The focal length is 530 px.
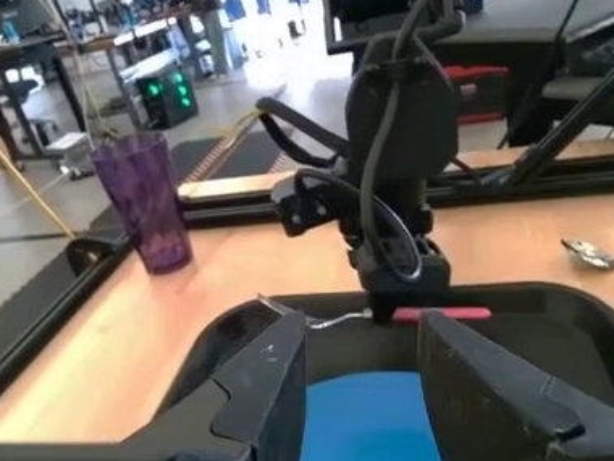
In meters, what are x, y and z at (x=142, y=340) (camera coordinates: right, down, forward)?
(-0.167, 0.113, 0.532)

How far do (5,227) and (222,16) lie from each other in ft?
9.95

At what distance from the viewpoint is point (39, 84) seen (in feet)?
15.36

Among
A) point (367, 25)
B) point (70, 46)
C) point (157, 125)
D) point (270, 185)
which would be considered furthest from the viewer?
point (157, 125)

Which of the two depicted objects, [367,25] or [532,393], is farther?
[367,25]

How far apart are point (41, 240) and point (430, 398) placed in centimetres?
338.4

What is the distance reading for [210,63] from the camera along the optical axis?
18.116 feet

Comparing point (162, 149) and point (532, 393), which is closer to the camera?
point (532, 393)

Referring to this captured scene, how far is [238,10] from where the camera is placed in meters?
5.27

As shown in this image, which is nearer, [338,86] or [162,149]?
[162,149]

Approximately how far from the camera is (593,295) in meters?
0.46

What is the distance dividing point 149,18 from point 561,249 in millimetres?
5260

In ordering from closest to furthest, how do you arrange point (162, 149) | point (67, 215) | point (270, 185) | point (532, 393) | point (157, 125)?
point (532, 393), point (162, 149), point (270, 185), point (67, 215), point (157, 125)

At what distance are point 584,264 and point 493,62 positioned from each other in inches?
18.02

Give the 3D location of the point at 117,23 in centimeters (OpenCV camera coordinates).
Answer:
(-178.3, -193.9, 501.0)

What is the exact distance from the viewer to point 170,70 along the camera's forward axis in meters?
5.17

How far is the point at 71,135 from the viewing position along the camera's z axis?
4.78 metres

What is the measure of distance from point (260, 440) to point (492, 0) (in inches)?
47.81

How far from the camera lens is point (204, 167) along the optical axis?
3690 mm

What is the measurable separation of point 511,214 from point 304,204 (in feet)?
1.14

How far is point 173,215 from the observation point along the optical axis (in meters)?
0.64

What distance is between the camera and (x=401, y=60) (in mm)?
262

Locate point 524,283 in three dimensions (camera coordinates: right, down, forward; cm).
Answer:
(19.3, 4.8, 45.9)
